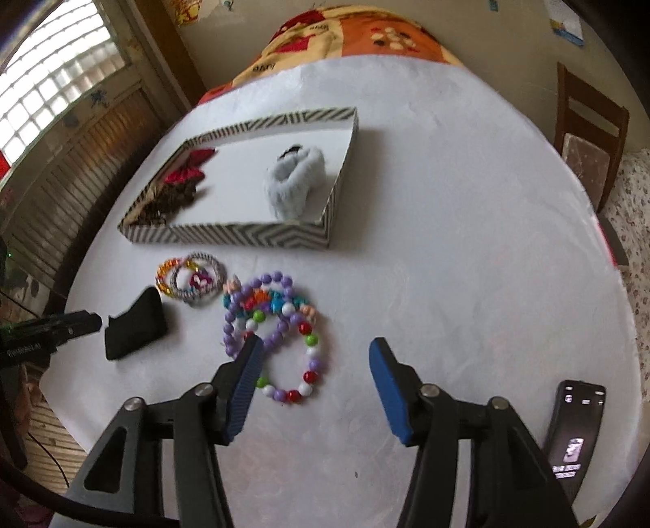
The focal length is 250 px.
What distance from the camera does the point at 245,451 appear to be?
0.149m

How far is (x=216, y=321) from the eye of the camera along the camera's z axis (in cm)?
21.0

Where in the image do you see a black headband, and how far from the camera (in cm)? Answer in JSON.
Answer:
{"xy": [135, 324], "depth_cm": 20.5}

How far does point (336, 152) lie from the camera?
29.0cm

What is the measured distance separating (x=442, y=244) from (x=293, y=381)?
167mm

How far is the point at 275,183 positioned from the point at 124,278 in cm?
26.1

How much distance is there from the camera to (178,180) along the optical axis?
32.9 centimetres

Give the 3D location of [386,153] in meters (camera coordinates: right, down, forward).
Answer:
(0.089, -0.154, 0.272)

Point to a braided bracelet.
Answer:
(197,282)

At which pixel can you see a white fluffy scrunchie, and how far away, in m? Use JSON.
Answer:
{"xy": [294, 185], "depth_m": 0.206}

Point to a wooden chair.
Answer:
[589,134]

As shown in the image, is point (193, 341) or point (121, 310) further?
point (121, 310)

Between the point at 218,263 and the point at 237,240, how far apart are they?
0.030 m

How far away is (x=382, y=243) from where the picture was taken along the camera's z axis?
210 millimetres

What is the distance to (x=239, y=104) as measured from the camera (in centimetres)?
41.1

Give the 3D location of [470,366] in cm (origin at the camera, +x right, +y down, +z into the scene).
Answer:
(11.2, 6.4, 14.4)

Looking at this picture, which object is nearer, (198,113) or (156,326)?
(156,326)

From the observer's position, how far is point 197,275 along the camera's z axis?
228 millimetres

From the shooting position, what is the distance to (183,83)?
1.930ft

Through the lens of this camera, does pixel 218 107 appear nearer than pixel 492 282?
No

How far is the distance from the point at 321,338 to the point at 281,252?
90 mm

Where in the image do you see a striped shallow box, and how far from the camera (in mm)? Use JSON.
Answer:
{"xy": [228, 235], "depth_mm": 231}

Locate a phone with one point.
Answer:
[577,430]
